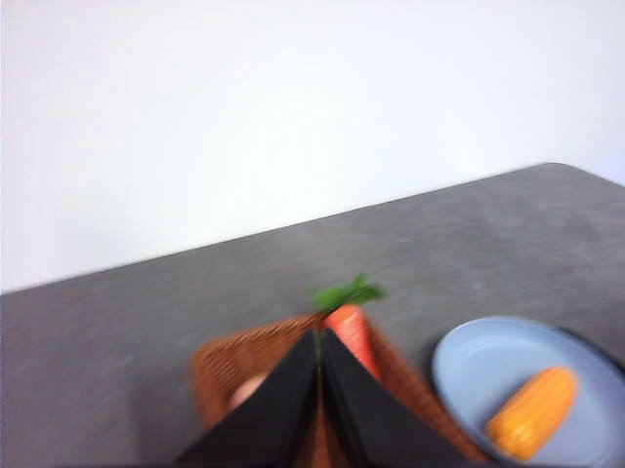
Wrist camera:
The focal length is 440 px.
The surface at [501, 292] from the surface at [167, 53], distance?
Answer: 58.0 cm
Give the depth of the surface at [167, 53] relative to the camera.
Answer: 59.7 cm
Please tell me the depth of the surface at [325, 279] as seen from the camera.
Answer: 68.0 cm
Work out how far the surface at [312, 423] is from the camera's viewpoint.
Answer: 11.0 cm
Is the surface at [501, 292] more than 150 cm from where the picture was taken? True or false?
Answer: False
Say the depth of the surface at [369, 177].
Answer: 86.4 cm
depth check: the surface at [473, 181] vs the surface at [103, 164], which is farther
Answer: The surface at [473, 181]
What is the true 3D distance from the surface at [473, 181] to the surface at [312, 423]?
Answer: 98.6 cm
